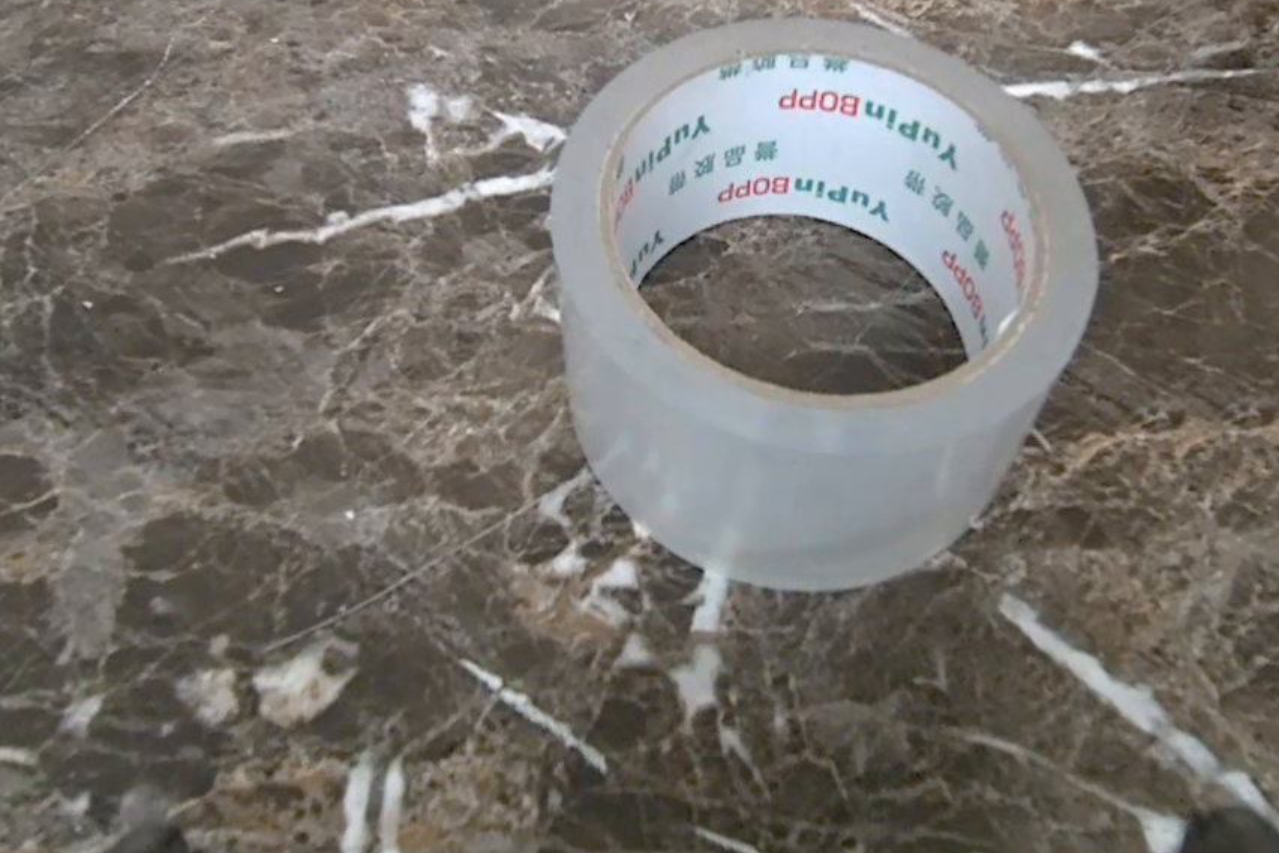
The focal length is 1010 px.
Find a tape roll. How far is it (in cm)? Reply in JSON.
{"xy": [769, 119], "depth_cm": 20.9}
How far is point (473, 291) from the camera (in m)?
0.219
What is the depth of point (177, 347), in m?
0.208
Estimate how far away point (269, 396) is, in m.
0.202
